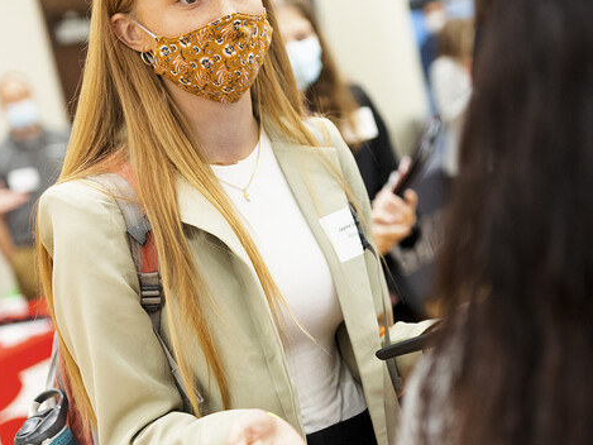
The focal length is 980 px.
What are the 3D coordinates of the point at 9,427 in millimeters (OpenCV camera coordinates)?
(-1121, 808, 4068)

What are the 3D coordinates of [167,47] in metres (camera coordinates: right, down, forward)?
(-0.19, -0.26, 1.49)

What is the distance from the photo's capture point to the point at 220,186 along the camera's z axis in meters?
1.49

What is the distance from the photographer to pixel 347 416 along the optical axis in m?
1.51

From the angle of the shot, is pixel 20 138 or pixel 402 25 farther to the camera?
pixel 402 25

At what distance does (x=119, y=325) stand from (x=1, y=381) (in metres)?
2.90

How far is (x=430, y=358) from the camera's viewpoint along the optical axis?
758 mm

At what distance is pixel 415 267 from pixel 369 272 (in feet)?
6.56

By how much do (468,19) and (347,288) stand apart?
22.1 ft

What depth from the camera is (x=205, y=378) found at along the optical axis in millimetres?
1388

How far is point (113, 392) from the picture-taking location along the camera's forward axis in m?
1.33

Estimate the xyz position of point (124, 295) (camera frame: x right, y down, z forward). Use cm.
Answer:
(-23, 10, 135)

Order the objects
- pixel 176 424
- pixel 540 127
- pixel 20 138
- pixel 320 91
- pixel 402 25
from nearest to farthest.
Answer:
pixel 540 127 < pixel 176 424 < pixel 320 91 < pixel 20 138 < pixel 402 25

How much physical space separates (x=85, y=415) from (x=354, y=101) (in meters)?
2.13

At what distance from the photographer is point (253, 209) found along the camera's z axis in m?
1.52

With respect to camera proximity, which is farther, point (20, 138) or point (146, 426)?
point (20, 138)

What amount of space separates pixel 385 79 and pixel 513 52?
29.4 ft

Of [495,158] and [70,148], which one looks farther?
[70,148]

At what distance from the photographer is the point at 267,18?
162 centimetres

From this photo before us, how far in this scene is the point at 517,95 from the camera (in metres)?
0.69

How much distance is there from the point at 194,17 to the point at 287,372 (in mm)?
546

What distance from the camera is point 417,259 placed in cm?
358

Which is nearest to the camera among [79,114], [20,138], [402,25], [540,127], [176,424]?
[540,127]
